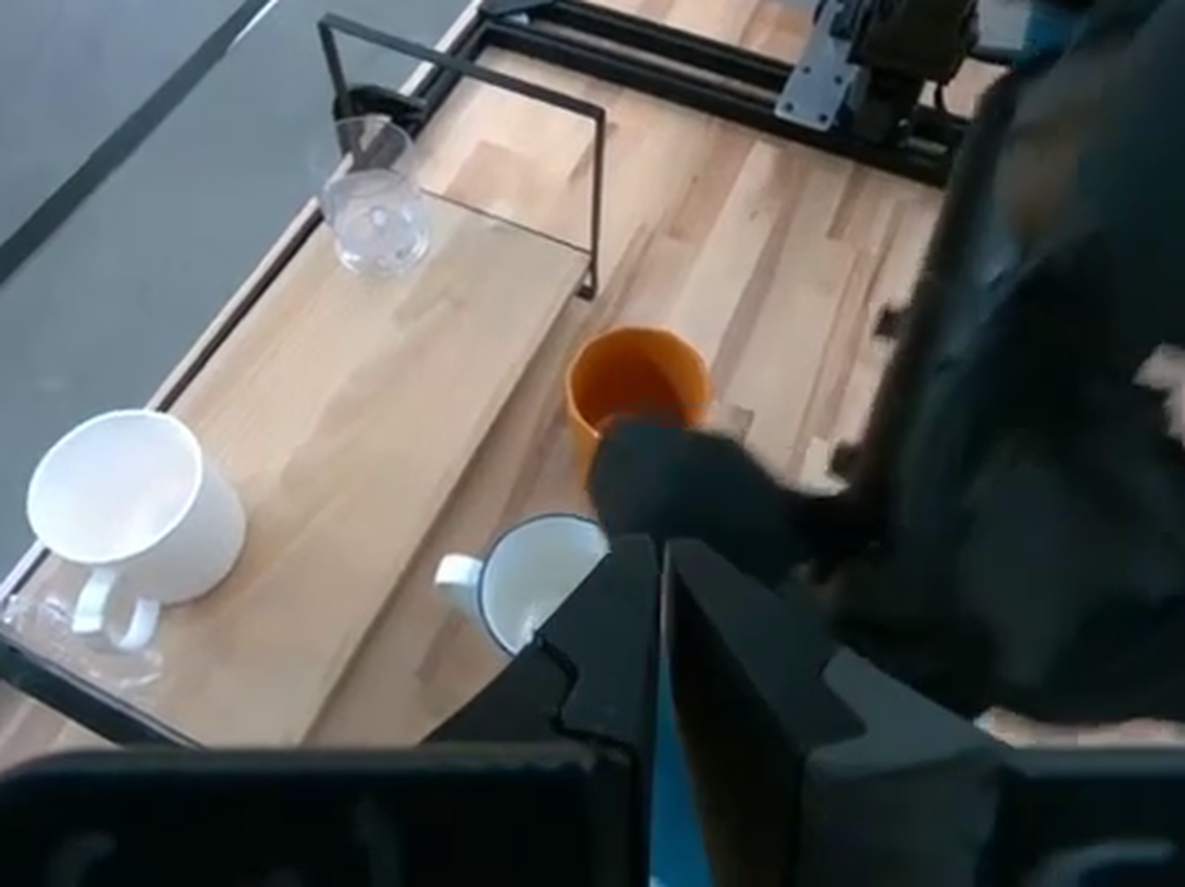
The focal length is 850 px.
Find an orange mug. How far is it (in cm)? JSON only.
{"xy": [638, 376], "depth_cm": 56.5}
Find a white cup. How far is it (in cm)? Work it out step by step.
Position in the image: (134, 504)
Edges: (63, 436), (182, 601)
Size in the image = √((182 - 63)² + (601 - 436)²) = 203 px
Physical size ≈ 10.8 cm
Depth = focal length · physical size / size in the image = 850 · 10.8 / 203 = 45.2 cm
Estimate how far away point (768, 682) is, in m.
0.068
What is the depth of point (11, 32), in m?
2.073
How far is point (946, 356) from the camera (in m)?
0.192
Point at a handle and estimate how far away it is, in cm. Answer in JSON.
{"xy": [134, 637], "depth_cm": 44.9}
